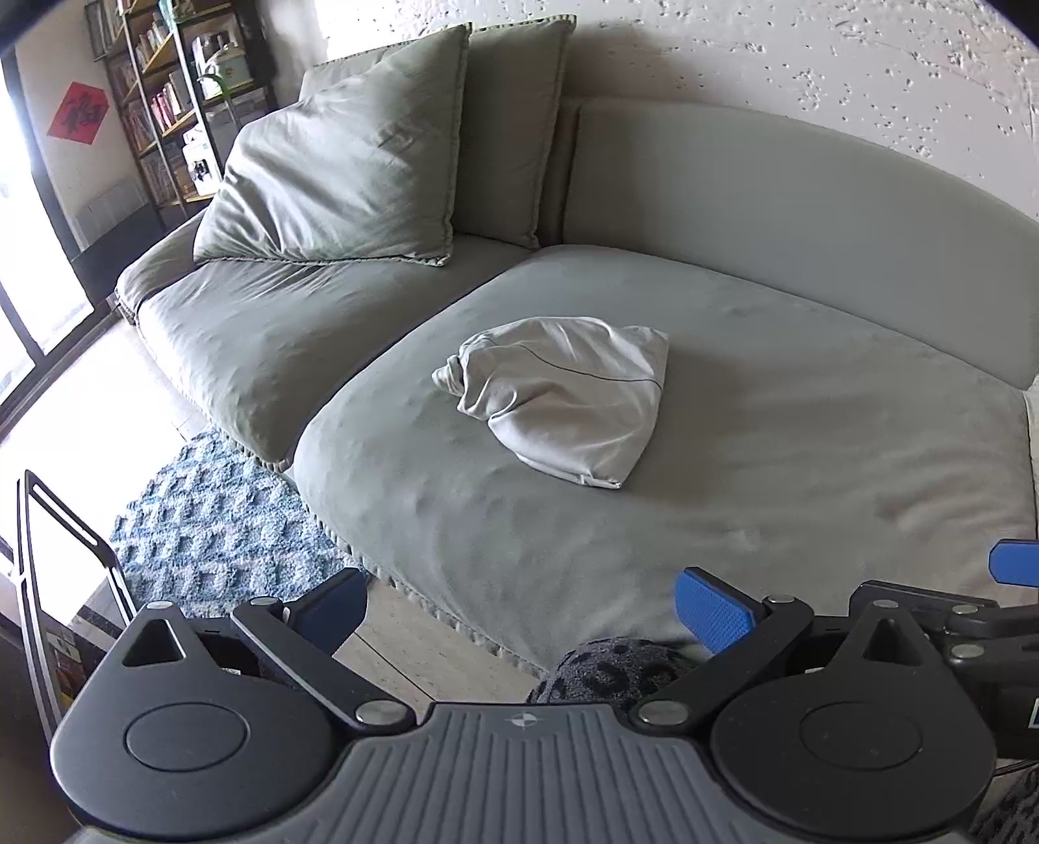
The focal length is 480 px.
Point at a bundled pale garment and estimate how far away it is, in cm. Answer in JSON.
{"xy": [565, 397], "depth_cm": 43.1}
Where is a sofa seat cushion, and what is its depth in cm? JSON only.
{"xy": [780, 455], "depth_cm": 39.5}
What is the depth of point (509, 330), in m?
0.50
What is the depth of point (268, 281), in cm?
81.5
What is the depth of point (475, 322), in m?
0.61
